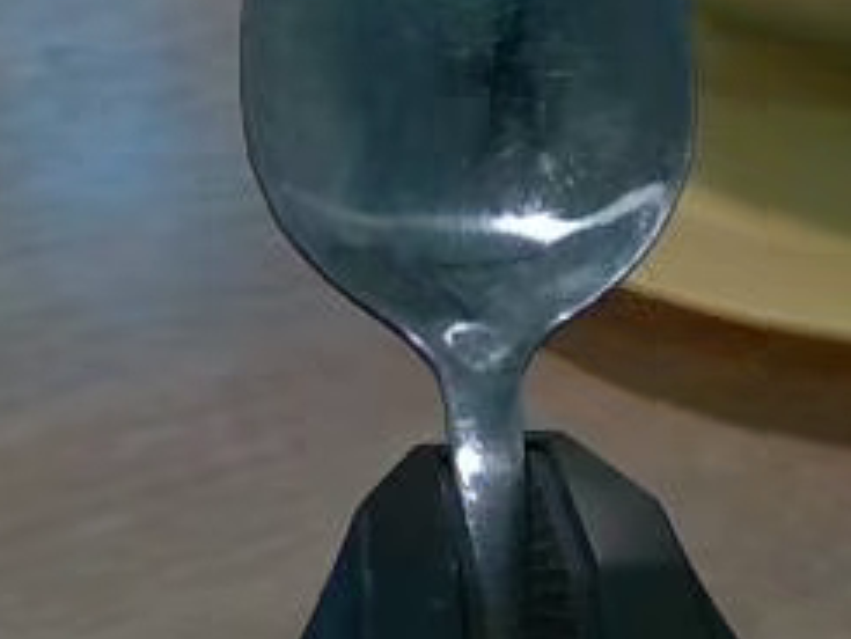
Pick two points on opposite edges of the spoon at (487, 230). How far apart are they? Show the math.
Physical size ≈ 3.2 cm
Opposite edges: (286, 230), (658, 230)
Size in pixels = 658 - 286 = 372 px
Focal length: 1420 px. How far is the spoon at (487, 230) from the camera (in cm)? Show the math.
Distance = focal length × physical size / size in pixels = 1420 × 3.2 / 372 = 12.2 cm
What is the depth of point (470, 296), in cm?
11.7
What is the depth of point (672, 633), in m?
0.08
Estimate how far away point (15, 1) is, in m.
0.35
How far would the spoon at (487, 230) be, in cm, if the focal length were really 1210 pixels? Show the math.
Distance = focal length × physical size / size in pixels = 1210 × 3.2 / 372 = 10.4 cm
